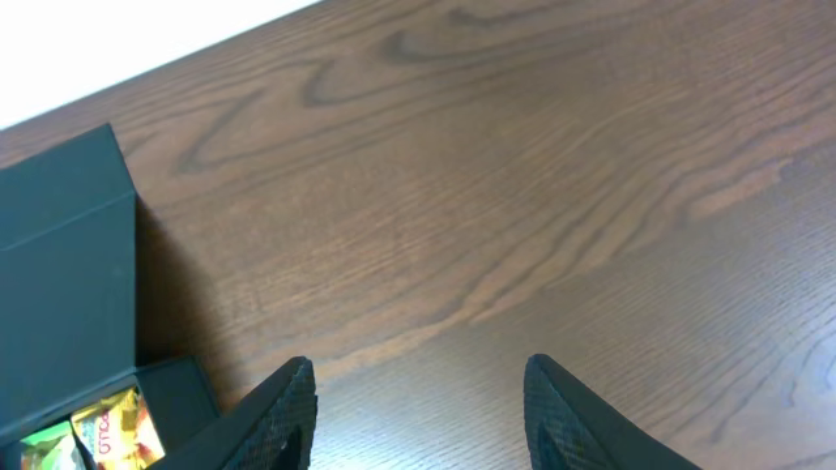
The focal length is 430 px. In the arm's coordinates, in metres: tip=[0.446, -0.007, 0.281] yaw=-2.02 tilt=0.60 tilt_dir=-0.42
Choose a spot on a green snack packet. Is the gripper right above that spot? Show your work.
Green snack packet: pixel (45, 443)
Where the gripper would land: (420, 328)
Offset right in the image ≈ -0.303 m
Offset up in the image ≈ -0.093 m
Image right, in the arm's axes = (cos(yaw), sin(yaw)) = (cos(-2.02), sin(-2.02)) = (-0.434, -0.901)
Image up, in the arm's axes = (-sin(yaw), cos(yaw)) = (0.901, -0.434)
Move = offset right * image right + offset up * image up = -0.303 * (-0.434, -0.901) + (-0.093) * (0.901, -0.434) = (0.048, 0.313) m
New position = tip + move = (0.446, -0.007) + (0.048, 0.313) = (0.494, 0.306) m
Distance to move = sqrt(0.048^2 + 0.313^2) = 0.317 m
Lined up (within 0.02 m)? 0.317 >= 0.02, so no
